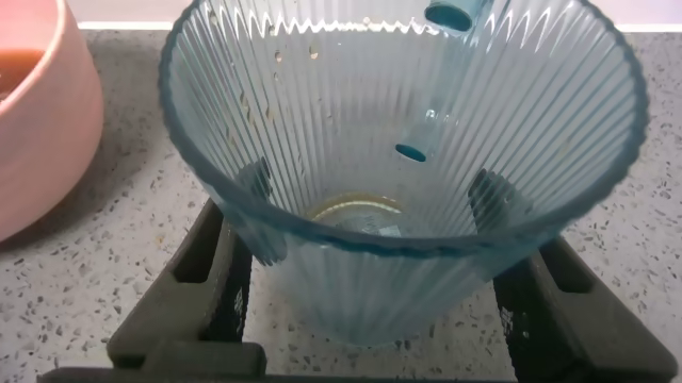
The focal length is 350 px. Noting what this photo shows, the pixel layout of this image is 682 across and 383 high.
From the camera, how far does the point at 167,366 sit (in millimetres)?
60

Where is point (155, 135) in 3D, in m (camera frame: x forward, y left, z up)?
(0.193, 0.103, 0.034)

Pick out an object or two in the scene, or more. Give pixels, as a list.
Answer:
- cup (394, 127)

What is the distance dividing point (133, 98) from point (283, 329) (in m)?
0.168

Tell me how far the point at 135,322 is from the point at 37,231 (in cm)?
14.2

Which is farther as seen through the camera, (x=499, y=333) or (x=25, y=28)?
(x=25, y=28)

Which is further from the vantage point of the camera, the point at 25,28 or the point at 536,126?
the point at 25,28

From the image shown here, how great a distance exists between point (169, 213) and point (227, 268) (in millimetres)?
103

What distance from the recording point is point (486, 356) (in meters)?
0.134

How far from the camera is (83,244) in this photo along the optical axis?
0.527ft

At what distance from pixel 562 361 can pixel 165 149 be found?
0.193 meters

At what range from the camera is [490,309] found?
14.3 cm

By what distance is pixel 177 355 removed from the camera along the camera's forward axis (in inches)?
2.43

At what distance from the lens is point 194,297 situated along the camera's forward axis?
7.4cm

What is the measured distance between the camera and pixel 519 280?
3.47 inches

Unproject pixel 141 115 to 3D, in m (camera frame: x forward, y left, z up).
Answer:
(0.202, 0.116, 0.047)

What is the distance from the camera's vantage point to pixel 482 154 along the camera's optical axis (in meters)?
0.117

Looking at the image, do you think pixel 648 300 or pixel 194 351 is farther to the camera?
pixel 648 300
